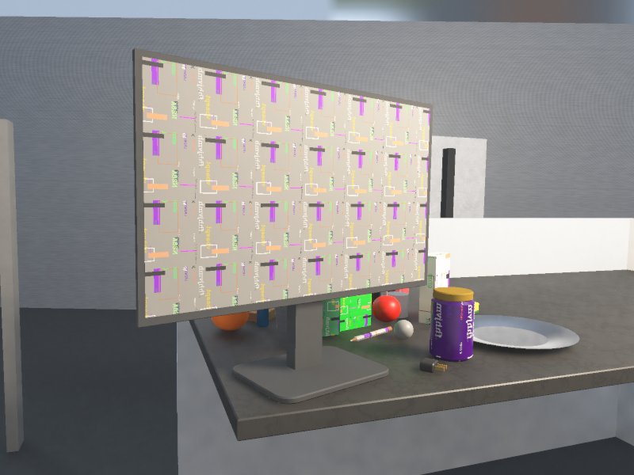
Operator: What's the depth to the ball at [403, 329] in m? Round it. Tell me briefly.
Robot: It's about 1.02 m away.
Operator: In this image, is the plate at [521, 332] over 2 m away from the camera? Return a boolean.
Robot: False
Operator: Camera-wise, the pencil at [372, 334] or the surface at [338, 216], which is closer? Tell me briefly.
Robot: Pretty sure it's the surface at [338, 216].
